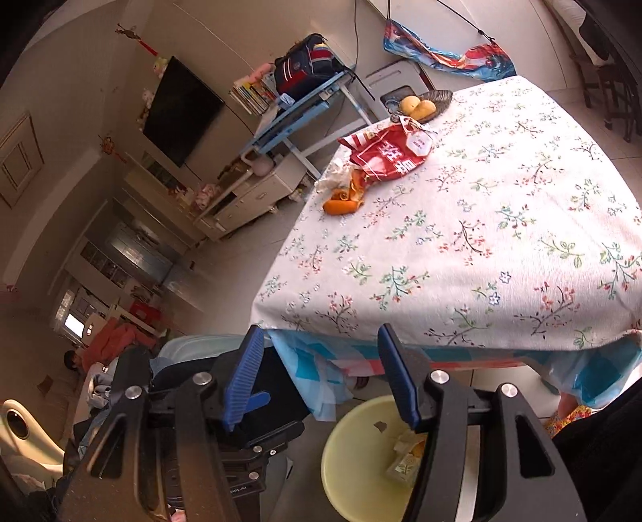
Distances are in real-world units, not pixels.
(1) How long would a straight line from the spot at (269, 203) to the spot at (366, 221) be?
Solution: about 1.7 metres
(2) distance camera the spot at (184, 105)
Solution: about 1.6 metres
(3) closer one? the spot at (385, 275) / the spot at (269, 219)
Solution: the spot at (385, 275)
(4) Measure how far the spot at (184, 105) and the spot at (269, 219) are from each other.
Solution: about 1.4 metres
